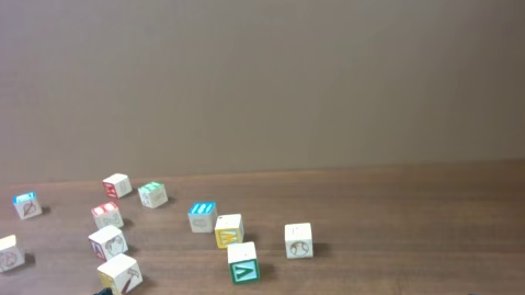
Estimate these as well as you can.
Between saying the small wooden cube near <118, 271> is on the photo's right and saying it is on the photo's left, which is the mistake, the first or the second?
the first
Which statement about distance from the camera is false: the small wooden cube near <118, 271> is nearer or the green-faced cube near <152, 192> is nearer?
the green-faced cube is nearer
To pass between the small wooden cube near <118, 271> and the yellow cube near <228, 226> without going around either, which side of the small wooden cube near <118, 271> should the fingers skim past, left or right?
right
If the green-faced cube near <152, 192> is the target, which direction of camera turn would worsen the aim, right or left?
right
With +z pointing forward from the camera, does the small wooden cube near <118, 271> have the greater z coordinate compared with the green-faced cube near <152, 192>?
no
